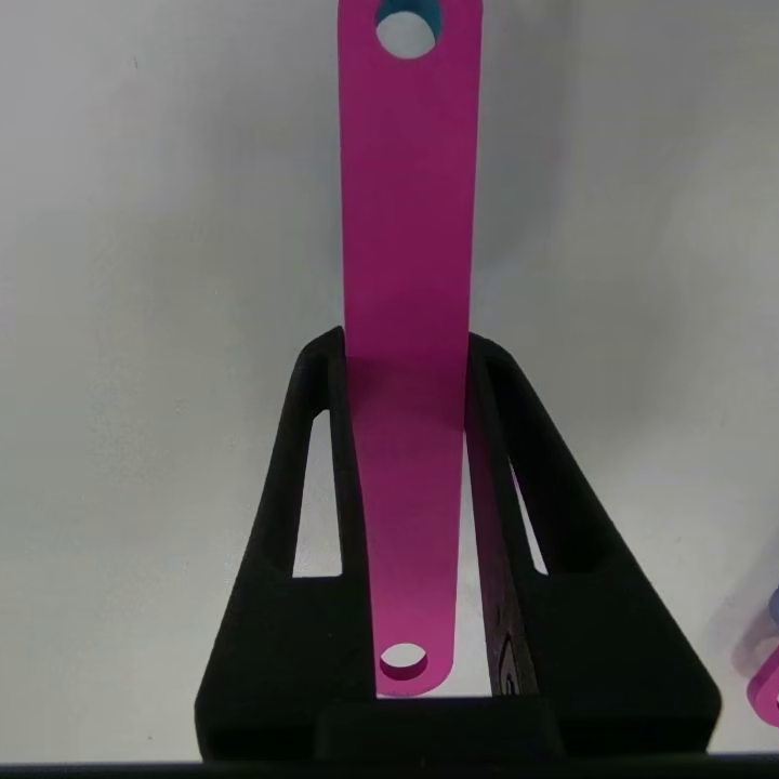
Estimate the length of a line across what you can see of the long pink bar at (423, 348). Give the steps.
True size ≈ 2.0 cm
Endpoints: (345, 348), (467, 348)
Apparent size = 467 - 345 = 122 px
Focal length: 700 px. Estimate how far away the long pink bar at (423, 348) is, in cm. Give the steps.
Depth = focal length × true size / apparent size = 700 × 2.0 / 122 = 11.5 cm
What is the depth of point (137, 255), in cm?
13.3
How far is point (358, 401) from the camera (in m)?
0.119
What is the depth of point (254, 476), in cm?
15.0
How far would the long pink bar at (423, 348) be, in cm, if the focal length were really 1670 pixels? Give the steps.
Depth = focal length × true size / apparent size = 1670 × 2.0 / 122 = 27.4 cm
